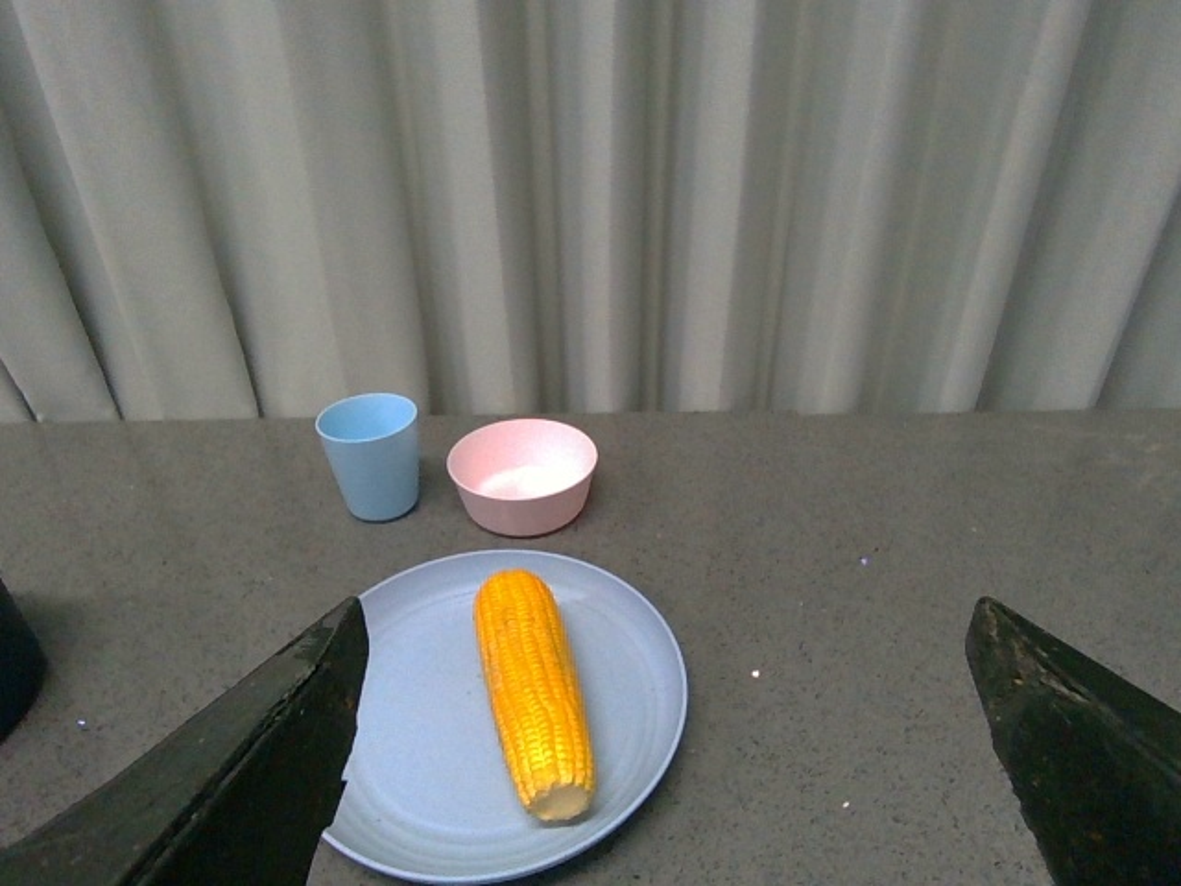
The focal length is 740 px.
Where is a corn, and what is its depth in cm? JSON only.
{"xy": [537, 693], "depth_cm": 37.5}
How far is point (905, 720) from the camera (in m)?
0.413
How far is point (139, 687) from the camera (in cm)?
44.7
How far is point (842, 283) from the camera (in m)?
0.687
